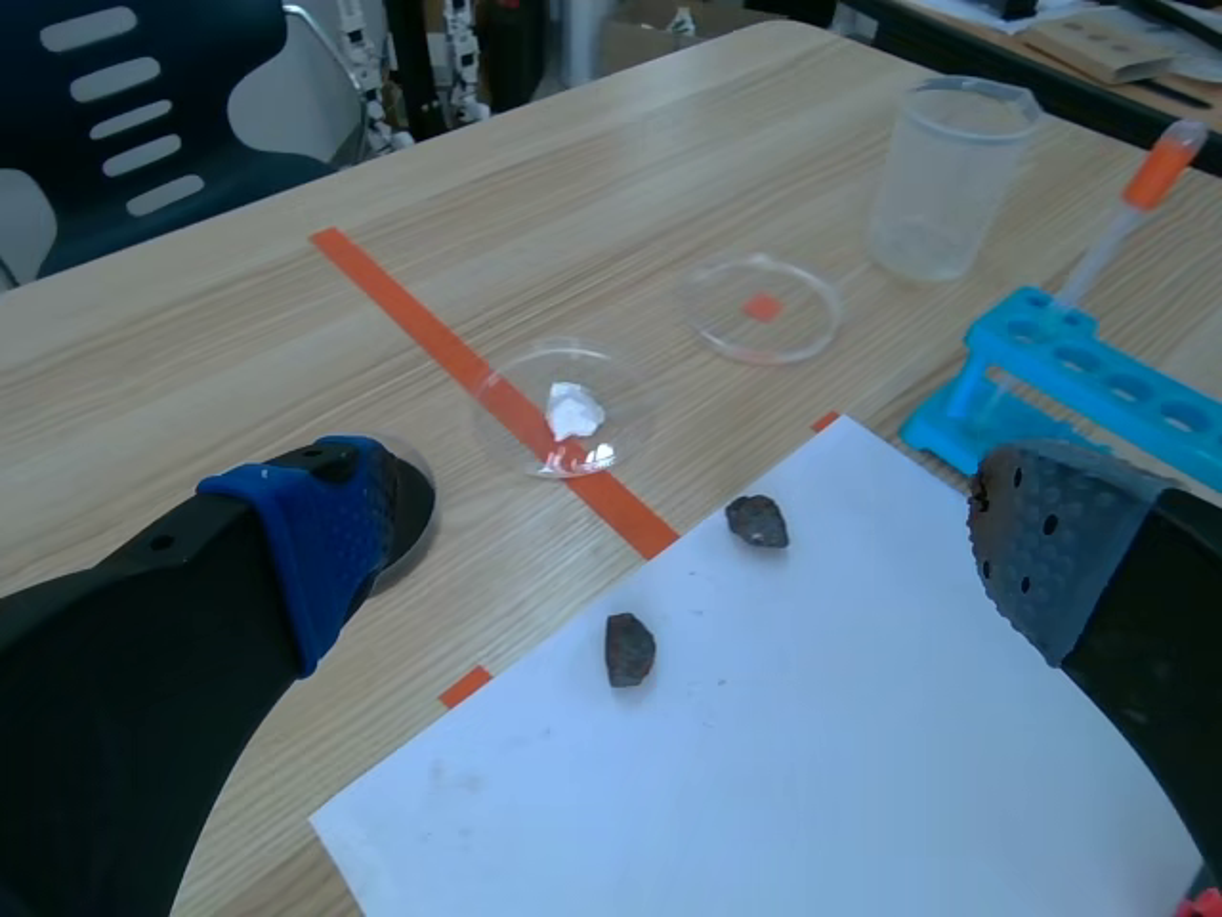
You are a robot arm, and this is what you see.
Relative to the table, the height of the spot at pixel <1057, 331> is 0.075m.
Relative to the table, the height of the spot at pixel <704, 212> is 0.000m.
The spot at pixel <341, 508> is 0.193m above the table.
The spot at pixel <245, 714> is 0.190m above the table.
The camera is 0.275m above the table.
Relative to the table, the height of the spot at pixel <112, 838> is 0.202m.
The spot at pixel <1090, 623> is 0.196m above the table.
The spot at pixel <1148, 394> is 0.072m above the table.
